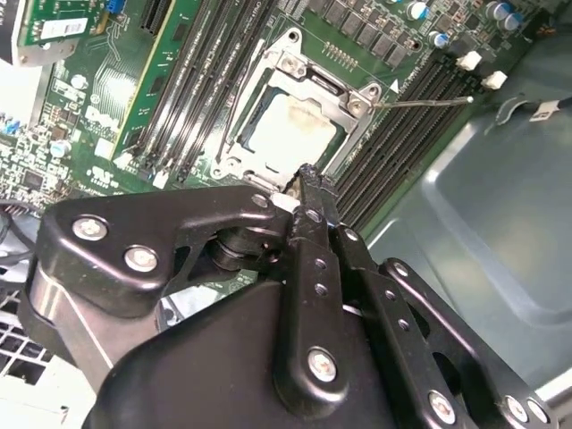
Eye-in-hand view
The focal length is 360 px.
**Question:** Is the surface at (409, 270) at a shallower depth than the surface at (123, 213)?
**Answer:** no

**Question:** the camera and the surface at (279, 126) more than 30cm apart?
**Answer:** no

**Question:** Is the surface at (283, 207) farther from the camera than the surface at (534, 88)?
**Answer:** no

